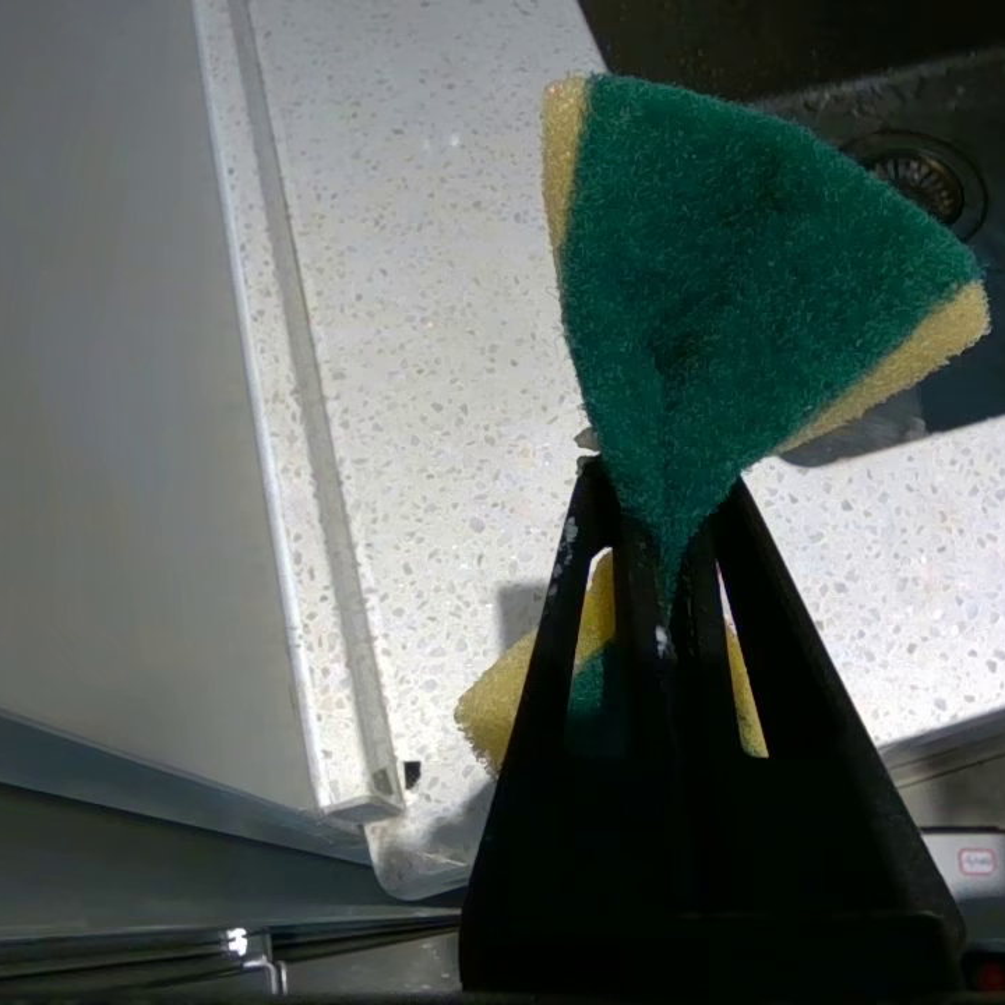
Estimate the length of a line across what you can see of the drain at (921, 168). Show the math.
True size ≈ 10.3 cm
Endpoints: (875, 134), (984, 214)
Size in the image = √((984 − 875)² + (214 − 134)²) = 135 px
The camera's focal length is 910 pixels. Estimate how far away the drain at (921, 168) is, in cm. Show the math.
Depth = focal length × true size ÷ size in the image = 910 × 10.3 ÷ 135 = 69.4 cm
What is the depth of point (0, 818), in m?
0.160
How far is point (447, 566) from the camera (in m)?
0.323
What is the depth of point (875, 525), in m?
0.321
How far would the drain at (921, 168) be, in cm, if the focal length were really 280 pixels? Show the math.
Depth = focal length × true size ÷ size in the image = 280 × 10.3 ÷ 135 = 21.4 cm
